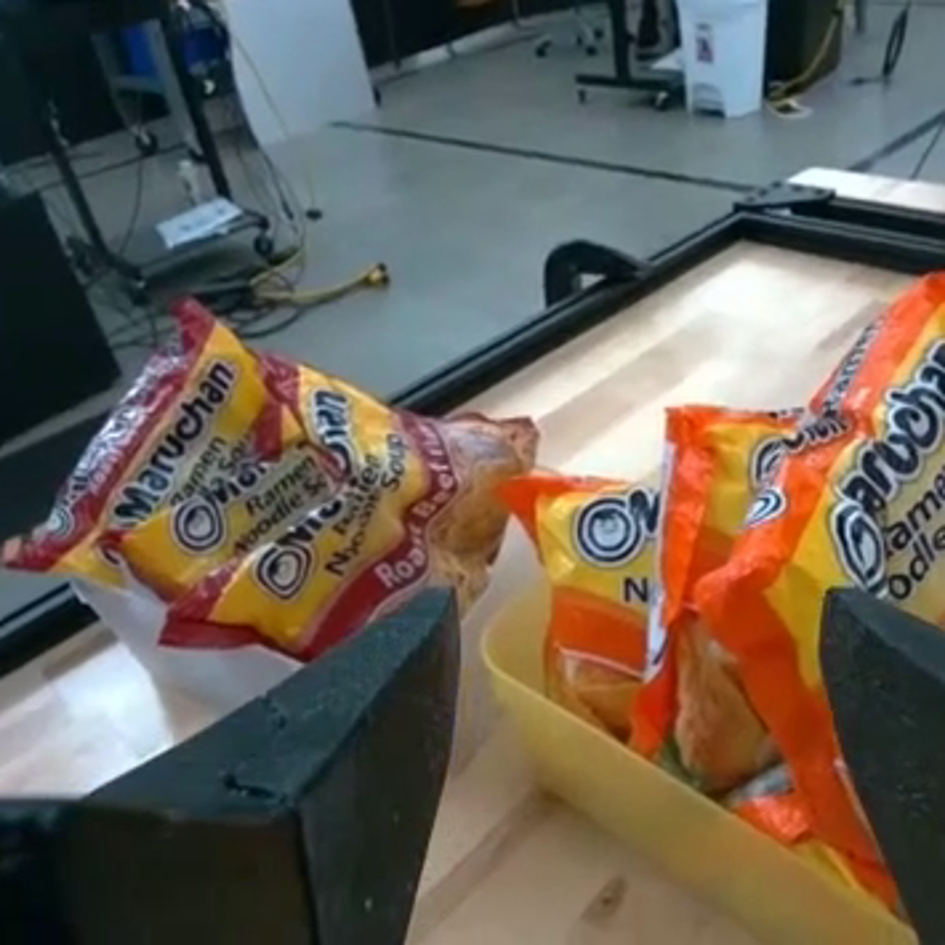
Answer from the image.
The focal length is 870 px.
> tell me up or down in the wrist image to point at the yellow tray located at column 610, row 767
down
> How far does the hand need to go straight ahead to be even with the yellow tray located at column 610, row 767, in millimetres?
112
